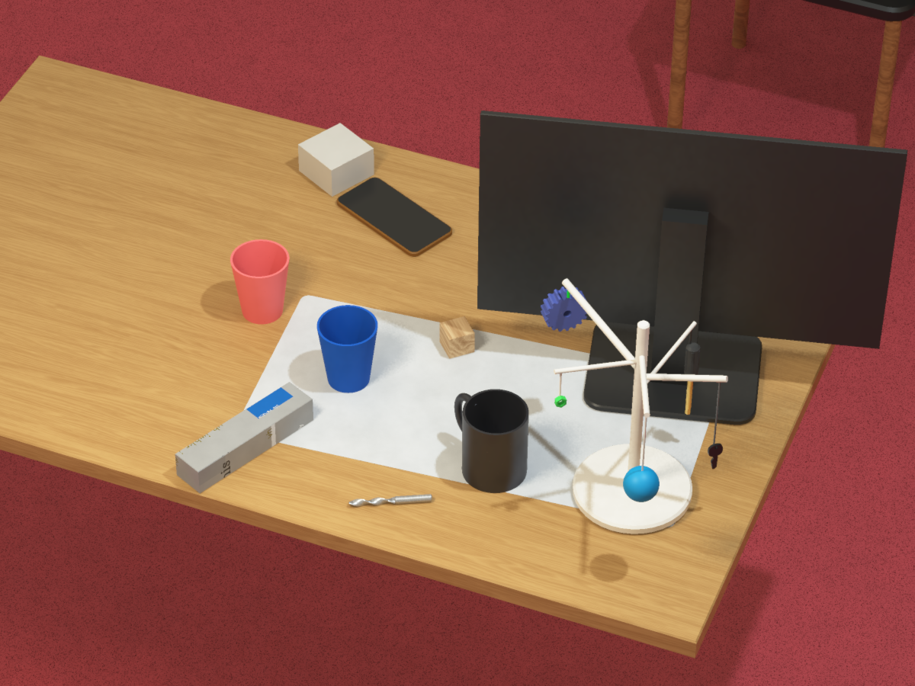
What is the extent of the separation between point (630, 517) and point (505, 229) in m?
0.392

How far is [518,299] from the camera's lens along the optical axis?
3656 mm

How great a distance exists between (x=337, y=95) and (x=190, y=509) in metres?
1.116

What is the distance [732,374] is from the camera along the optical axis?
3.696m

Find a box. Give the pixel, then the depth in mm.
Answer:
(335, 159), 3951 mm

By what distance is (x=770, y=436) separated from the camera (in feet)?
11.902

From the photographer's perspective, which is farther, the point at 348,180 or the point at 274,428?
the point at 348,180

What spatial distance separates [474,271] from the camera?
385.5cm

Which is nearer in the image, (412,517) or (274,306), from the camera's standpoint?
(412,517)

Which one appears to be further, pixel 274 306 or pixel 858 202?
pixel 274 306

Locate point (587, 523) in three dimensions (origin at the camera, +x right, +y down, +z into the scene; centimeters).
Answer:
(15.9, 22.0, 351.4)

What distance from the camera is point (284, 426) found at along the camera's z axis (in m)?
3.603

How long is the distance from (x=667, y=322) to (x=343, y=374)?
41.5 cm

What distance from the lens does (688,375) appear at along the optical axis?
3.393 m

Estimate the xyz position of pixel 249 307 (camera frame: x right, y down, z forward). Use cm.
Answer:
(-27.1, -4.6, 375.5)

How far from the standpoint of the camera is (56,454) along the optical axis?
11.824ft

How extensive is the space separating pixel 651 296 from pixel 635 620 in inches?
17.59

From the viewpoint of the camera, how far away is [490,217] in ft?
11.717
